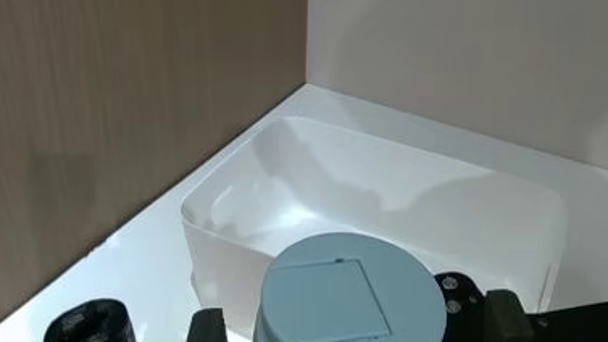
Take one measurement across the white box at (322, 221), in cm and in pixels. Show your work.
Actual span ≈ 33.1 cm
Edges: (186, 233), (563, 201)
Apparent span = √((563 − 186)² + (233 − 201)²) = 378 px
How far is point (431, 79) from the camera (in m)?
0.876
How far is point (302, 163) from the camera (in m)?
0.678
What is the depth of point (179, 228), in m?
0.684
